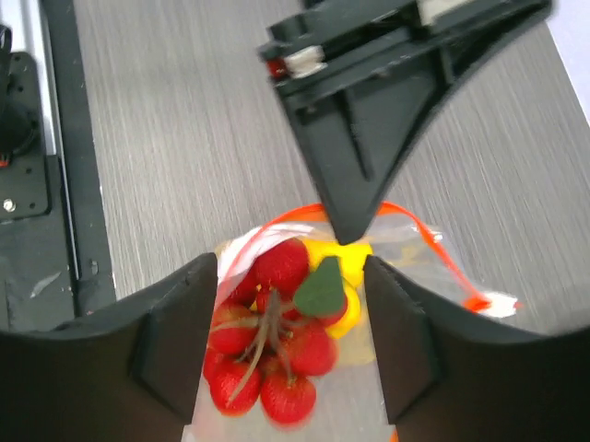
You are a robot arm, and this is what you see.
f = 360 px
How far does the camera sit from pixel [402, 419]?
About 3.8 inches.
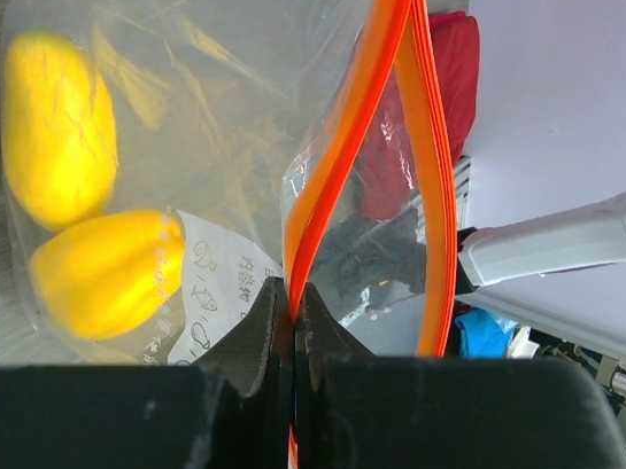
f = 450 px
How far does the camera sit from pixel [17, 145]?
About 9.1 inches.
